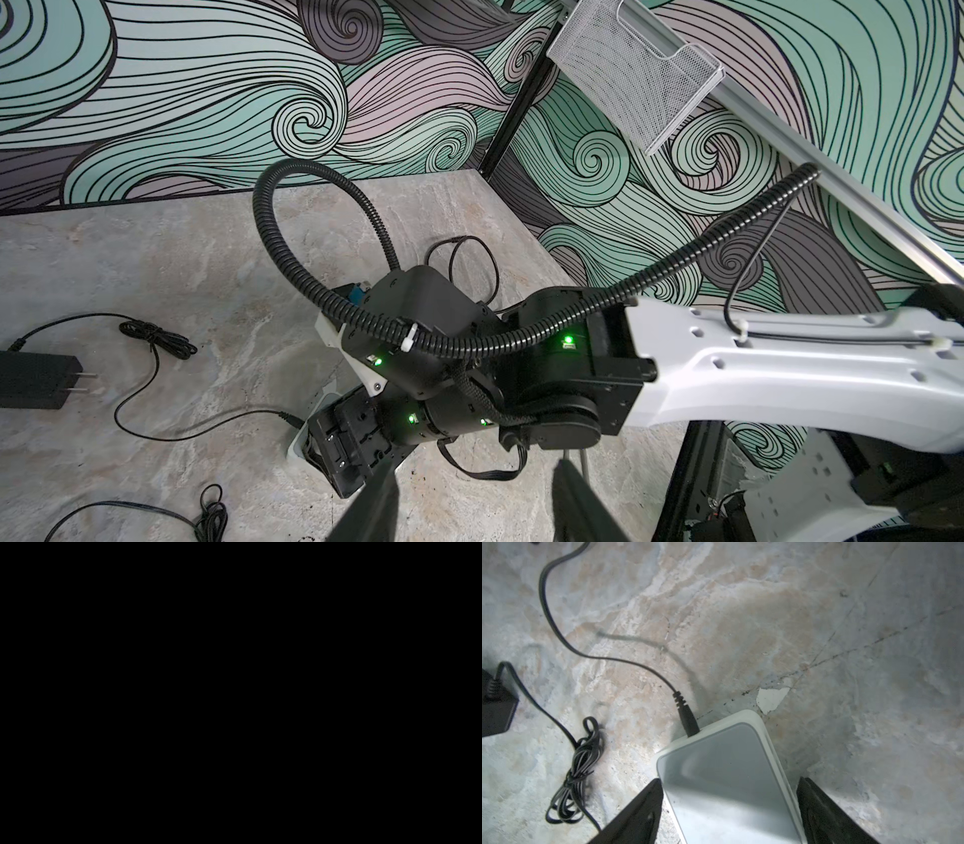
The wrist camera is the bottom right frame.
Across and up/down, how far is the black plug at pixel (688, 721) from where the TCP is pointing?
Left 2.6 cm and up 2.1 cm.
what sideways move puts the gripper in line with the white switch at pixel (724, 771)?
Left 0.2 cm.
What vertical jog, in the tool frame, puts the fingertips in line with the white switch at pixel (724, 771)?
Up 0.9 cm.
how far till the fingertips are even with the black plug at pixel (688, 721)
2.9 cm.
